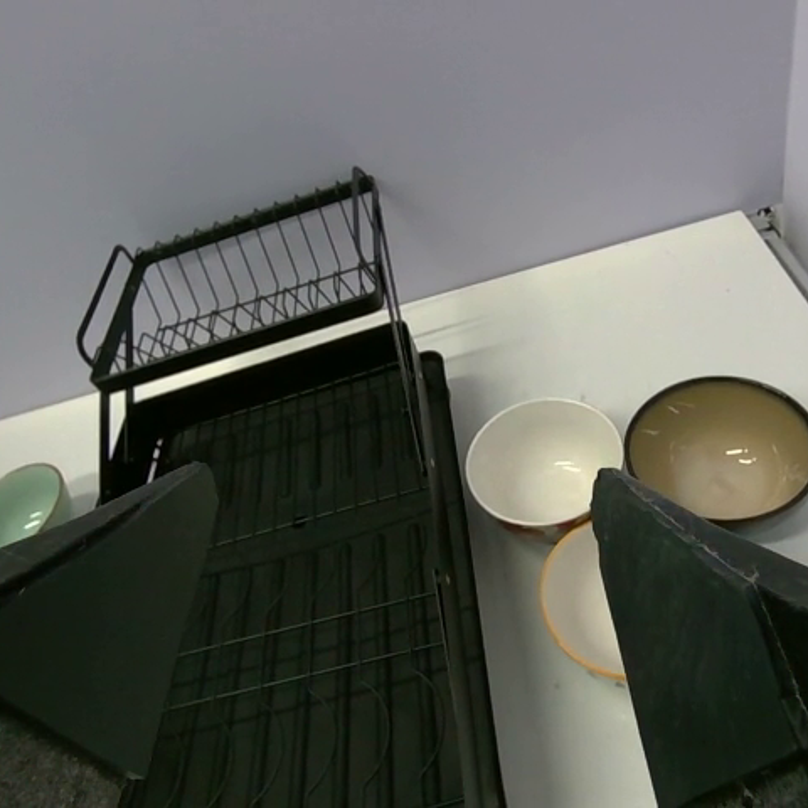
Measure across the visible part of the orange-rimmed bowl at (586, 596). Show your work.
Actual size ≈ 8.7 cm
Edge pixels: (560, 538), (588, 670)
Size in the image = √((588 − 560)² + (670 − 538)²) = 135 px
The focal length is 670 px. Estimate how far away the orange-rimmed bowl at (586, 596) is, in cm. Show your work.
Depth = focal length × actual size / size in the image = 670 × 8.7 / 135 = 43.2 cm
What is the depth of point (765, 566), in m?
0.088
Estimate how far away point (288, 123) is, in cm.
61.1
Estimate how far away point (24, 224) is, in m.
0.673
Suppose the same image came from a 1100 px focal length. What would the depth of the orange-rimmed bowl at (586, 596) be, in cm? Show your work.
Depth = focal length × actual size / size in the image = 1100 × 8.7 / 135 = 70.9 cm
